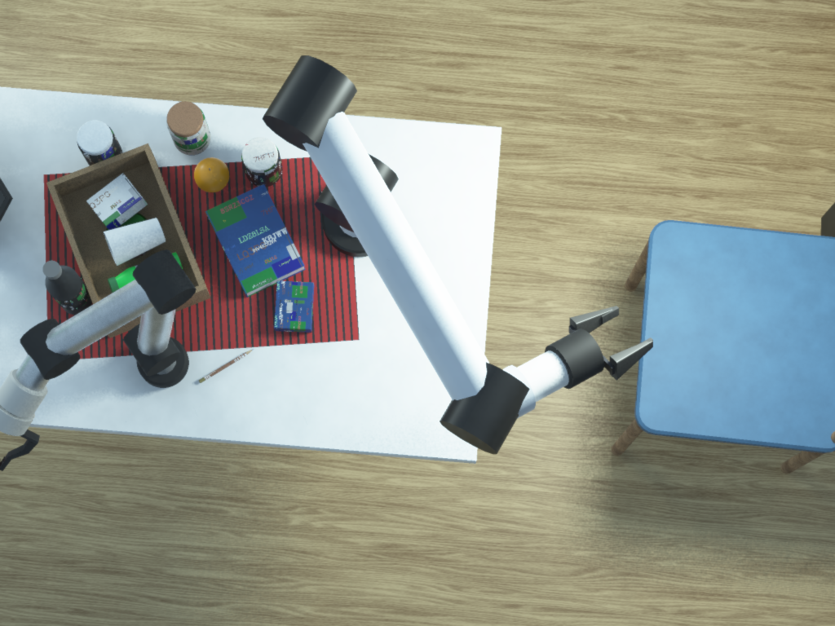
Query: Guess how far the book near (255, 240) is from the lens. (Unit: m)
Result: approximately 3.15 metres
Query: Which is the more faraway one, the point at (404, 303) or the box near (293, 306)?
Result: the box near (293, 306)
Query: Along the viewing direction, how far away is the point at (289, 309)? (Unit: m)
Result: approximately 3.12 metres
